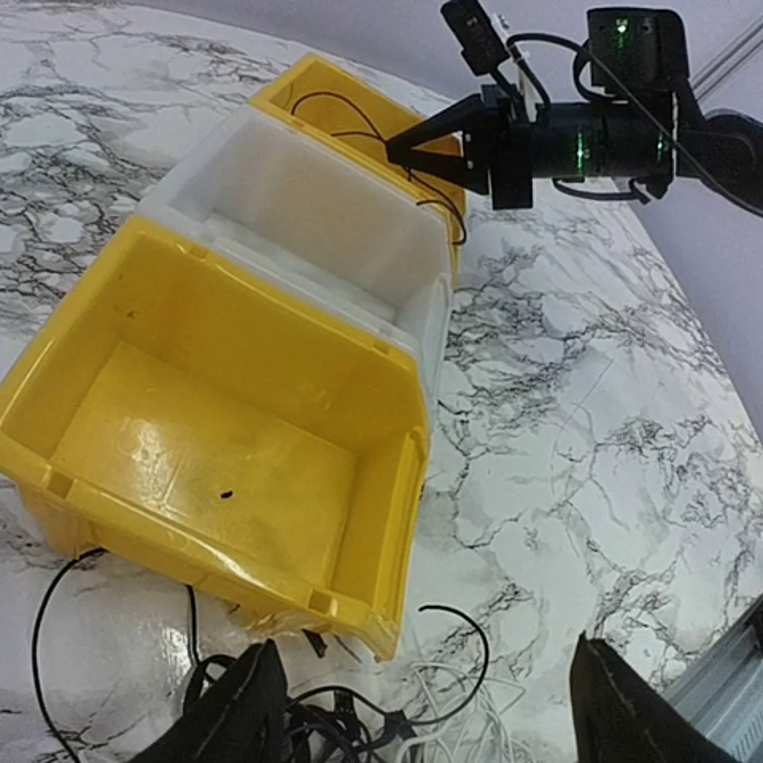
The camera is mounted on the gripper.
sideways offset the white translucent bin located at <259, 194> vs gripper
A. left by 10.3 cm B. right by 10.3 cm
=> A
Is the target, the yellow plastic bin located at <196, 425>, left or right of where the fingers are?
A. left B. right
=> A
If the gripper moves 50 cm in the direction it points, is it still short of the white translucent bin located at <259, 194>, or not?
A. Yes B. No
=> B
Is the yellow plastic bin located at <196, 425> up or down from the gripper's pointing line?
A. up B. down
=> B
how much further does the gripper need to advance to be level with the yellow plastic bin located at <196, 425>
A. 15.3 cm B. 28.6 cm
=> A
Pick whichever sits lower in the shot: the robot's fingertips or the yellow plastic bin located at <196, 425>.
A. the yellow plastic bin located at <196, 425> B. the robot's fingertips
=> B
